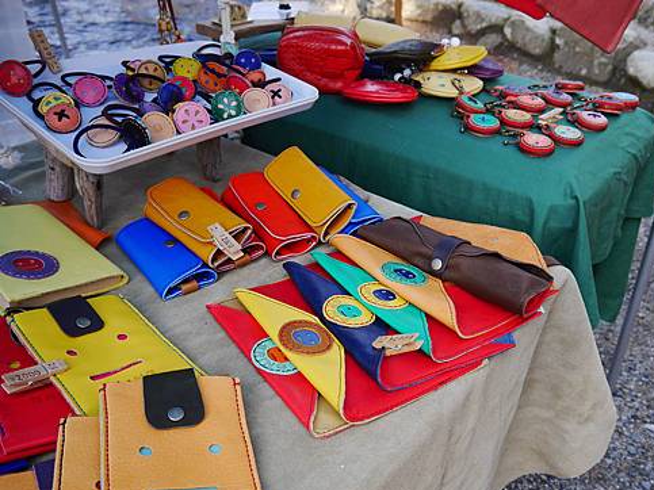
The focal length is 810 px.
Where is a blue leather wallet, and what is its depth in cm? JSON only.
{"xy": [164, 259], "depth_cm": 72.9}
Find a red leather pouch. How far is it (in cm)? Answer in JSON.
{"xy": [268, 215], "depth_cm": 78.9}
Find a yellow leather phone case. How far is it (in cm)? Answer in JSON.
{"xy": [178, 475], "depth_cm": 53.1}
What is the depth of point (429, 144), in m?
0.97
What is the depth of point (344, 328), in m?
0.66
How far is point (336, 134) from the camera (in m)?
1.01
